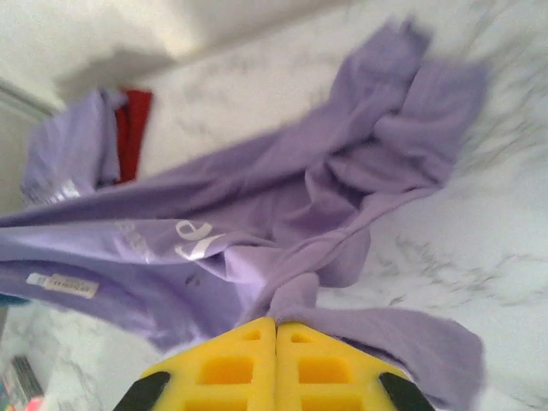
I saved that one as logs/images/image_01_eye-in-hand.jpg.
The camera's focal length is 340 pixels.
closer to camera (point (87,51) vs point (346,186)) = point (346,186)
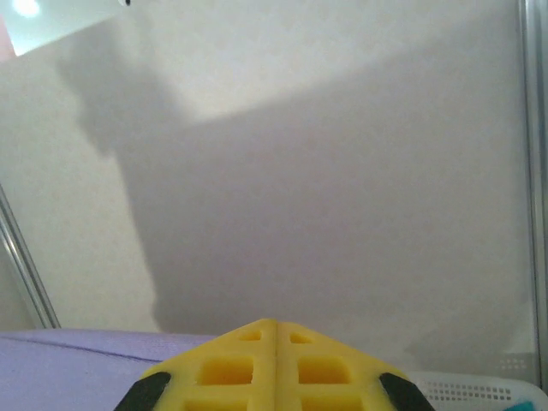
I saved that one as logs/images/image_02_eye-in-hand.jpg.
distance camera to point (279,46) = 23.5 inches
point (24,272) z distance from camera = 35.2 inches
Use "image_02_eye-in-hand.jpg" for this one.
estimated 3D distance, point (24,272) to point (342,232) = 33.1 inches
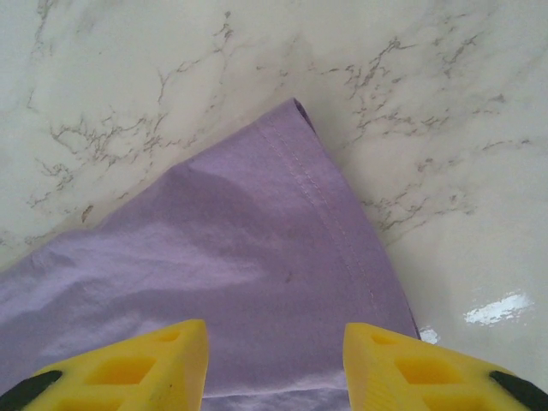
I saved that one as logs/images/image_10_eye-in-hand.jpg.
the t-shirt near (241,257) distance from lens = 7.8 inches
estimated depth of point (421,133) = 6.6 inches
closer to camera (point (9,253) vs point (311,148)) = point (311,148)
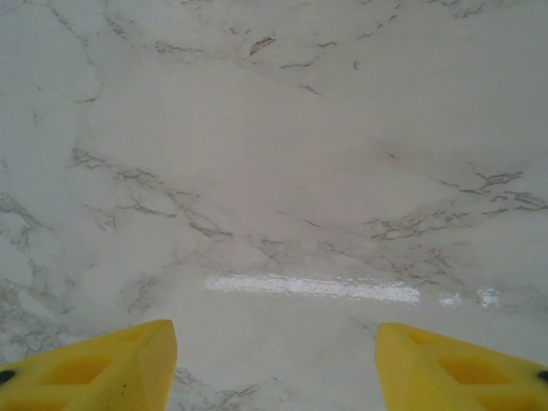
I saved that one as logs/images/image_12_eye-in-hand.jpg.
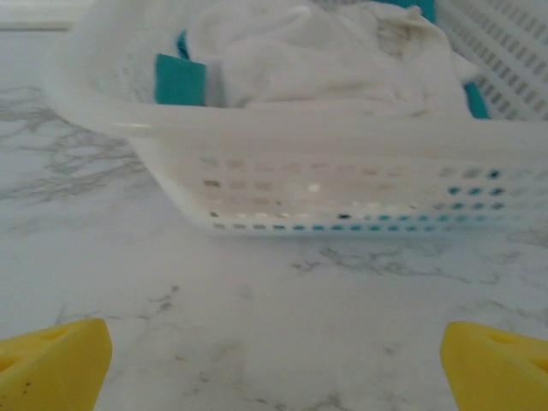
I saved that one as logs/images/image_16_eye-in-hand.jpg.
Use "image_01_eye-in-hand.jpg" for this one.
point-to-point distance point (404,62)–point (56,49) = 22.9 inches
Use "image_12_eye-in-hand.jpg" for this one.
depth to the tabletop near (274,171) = 7.3 inches
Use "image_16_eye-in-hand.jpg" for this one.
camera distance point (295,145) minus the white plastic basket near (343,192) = -2.1 inches
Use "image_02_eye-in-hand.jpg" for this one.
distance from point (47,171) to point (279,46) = 24.4 inches
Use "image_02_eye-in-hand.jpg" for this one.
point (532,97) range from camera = 21.4 inches
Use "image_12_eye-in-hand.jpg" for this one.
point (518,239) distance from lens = 6.2 inches
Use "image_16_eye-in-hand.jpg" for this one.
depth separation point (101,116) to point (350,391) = 2.1 inches
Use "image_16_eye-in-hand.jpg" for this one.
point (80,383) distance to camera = 3.2 inches
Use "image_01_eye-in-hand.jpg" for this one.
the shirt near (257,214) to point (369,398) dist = 13.1 inches
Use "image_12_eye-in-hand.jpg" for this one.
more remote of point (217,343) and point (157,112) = point (217,343)
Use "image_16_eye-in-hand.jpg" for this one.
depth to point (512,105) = 8.7 inches
